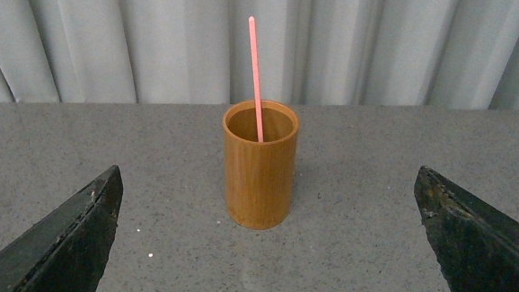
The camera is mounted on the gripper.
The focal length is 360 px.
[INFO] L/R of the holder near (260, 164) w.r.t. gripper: Right.
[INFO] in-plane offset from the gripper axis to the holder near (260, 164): Right: 2.0 cm, down: 17.3 cm.
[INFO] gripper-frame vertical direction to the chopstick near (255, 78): Down.
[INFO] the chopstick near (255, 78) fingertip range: 31.3 cm.
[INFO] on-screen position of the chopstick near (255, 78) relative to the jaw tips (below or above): Above.
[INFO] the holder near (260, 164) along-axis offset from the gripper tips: 20.4 cm.
